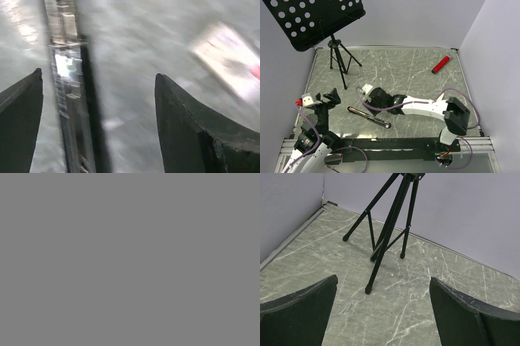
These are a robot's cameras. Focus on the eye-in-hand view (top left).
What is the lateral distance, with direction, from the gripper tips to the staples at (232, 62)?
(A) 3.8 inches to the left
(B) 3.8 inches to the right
(B)
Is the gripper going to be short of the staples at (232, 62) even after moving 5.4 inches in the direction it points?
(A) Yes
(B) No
(B)
